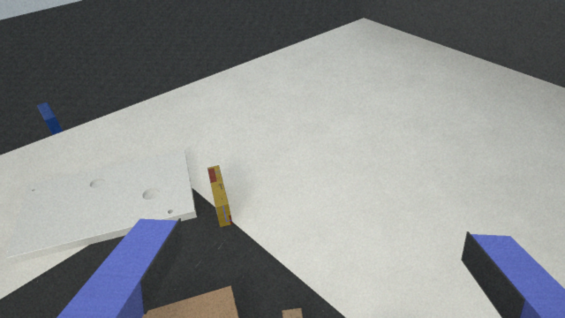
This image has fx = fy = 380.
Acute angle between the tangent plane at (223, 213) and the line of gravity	0°
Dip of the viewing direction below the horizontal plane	40°
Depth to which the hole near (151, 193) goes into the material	6 millimetres
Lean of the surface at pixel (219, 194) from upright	90°
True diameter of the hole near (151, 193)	22 millimetres
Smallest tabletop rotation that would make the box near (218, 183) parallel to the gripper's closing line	71°
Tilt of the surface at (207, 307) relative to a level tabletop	0°
